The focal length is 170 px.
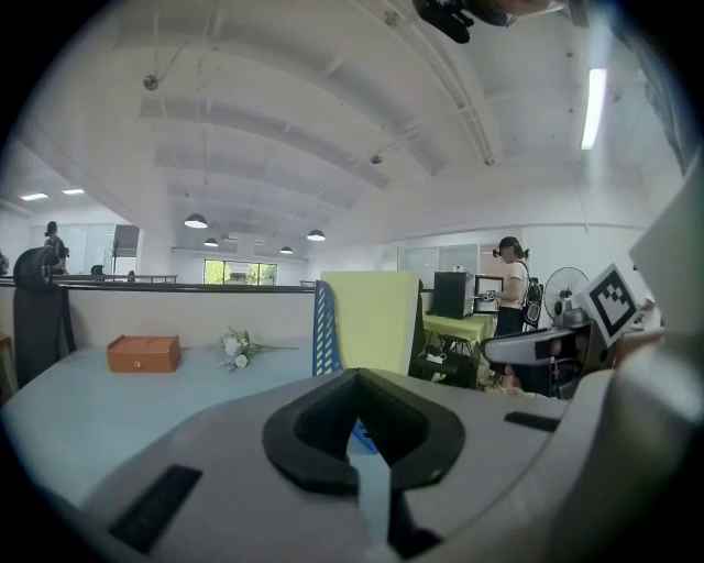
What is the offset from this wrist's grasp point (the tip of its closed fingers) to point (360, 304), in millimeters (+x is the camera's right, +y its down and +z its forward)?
(0, -17, 187)

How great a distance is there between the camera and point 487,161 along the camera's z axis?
83.04 inches

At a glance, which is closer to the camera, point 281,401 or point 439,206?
point 281,401

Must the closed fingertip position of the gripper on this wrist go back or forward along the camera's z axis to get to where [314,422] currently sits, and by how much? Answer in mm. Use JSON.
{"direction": "back", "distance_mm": 47}

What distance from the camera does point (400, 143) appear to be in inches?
85.38

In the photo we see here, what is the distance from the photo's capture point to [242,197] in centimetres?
372.9

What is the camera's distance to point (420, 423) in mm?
54

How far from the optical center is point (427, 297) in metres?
1.699

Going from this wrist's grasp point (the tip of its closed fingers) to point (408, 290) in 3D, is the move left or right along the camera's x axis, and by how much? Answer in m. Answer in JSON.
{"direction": "right", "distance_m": 0.070}

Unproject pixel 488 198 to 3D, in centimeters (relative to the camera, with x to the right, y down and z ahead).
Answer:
(243.0, -157.1, 235.7)

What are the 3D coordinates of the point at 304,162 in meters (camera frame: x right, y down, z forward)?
(-1.095, -2.593, 2.976)

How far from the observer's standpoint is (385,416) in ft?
0.243

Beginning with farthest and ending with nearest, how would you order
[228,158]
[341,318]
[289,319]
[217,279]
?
[217,279], [228,158], [289,319], [341,318]

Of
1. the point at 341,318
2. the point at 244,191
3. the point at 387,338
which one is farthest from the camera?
the point at 244,191

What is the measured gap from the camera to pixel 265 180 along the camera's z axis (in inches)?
129.13

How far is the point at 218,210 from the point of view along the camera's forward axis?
3949mm

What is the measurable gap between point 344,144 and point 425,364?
3499 millimetres

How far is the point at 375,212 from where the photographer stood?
409.6 centimetres

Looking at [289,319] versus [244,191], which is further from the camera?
[244,191]

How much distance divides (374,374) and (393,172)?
4.074 m

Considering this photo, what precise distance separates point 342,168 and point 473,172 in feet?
8.631

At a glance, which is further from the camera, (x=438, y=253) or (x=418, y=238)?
(x=438, y=253)

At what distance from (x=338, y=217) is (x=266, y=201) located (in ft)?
7.205

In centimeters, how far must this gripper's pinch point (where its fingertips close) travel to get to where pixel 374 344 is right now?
17.0

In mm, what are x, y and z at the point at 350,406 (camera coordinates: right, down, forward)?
(-4, 78, 92)

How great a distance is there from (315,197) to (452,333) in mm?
4380

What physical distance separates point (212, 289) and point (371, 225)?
407.9 centimetres
